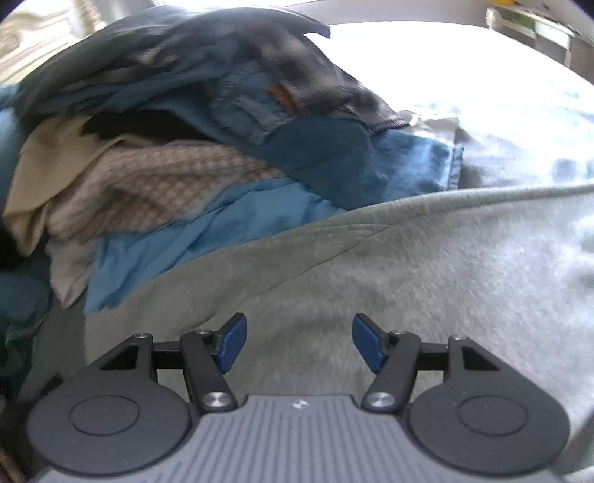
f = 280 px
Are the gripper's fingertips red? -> No, they're blue.
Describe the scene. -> A black and grey gripper with two blue-tipped fingers is held over a large piece of grey fabric. Behind it is a messy pile of clothes or cloth in blue, beige, checked and dark colours. A bright, pale surface and a small piece of white furniture are visible in the background.
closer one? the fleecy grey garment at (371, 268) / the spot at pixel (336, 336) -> spot at pixel (336, 336)
